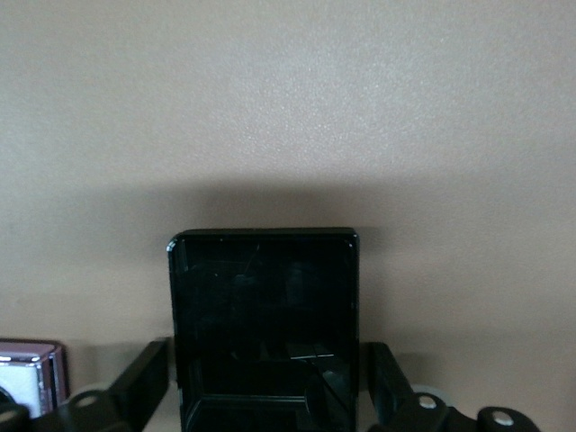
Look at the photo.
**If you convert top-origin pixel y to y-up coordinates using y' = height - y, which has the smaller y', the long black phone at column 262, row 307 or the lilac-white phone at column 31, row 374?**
the lilac-white phone

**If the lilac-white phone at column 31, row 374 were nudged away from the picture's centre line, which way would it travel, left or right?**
left

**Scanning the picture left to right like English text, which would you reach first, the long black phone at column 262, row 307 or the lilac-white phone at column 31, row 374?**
the lilac-white phone

